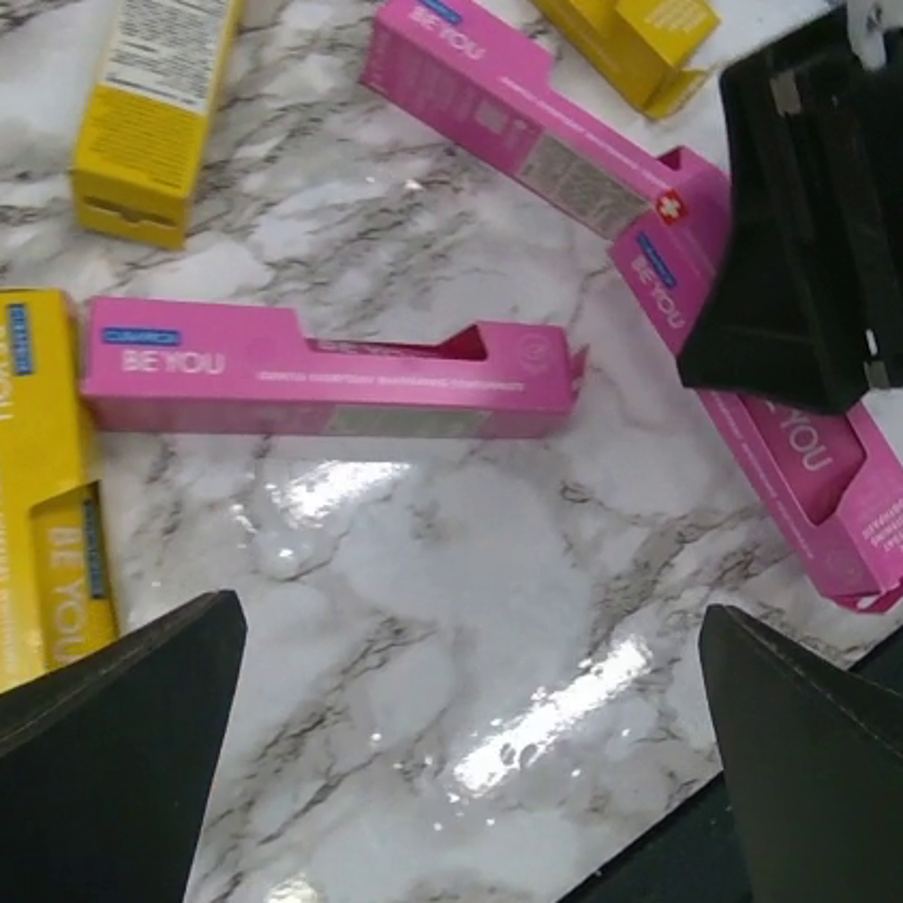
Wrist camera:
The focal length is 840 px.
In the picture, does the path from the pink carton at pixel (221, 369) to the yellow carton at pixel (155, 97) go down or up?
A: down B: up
B

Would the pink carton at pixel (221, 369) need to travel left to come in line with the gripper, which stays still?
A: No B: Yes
A

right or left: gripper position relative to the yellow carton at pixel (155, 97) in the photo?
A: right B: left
A

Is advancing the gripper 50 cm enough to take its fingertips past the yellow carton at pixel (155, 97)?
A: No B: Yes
B

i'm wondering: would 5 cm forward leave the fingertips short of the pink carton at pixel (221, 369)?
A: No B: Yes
B

